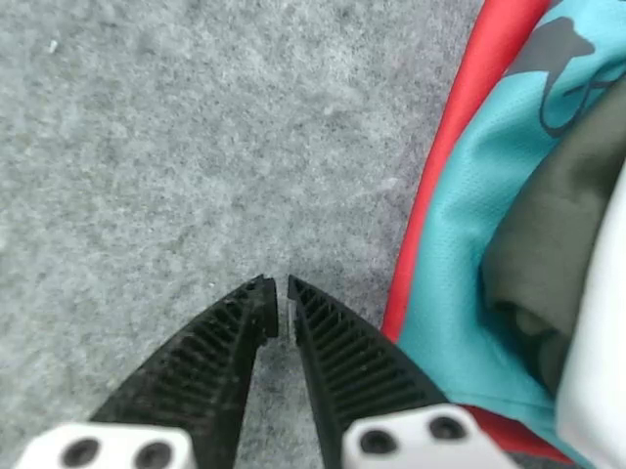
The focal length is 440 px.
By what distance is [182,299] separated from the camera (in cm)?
12.9

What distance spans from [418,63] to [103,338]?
12.7 centimetres

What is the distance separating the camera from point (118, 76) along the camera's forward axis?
12.8 centimetres

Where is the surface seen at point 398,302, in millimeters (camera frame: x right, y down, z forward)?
(25, 21, 123)

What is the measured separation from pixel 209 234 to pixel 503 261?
0.079 m

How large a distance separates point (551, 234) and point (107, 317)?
117mm

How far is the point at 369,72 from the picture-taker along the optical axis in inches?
5.58

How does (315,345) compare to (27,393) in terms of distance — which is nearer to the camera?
(315,345)

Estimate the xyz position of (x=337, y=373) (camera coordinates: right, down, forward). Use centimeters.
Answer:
(0.6, 2.9, 8.9)

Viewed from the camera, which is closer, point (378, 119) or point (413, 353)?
point (413, 353)

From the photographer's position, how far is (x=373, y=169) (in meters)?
0.141

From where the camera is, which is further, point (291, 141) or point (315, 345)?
point (291, 141)

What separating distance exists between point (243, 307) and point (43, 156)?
71mm

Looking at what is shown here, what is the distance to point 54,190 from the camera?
12.4 cm

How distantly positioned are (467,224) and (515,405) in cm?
4.5

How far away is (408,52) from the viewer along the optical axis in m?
0.144

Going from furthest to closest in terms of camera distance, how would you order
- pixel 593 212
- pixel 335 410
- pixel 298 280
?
pixel 298 280, pixel 593 212, pixel 335 410

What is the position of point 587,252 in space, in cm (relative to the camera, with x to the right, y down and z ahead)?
(6.1, 0.5, 9.8)

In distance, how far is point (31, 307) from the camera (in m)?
0.122

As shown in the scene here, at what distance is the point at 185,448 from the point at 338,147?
9.6 cm

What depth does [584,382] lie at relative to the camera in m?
0.085

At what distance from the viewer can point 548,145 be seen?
0.130m

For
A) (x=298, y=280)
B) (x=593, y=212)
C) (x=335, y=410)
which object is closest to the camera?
(x=335, y=410)
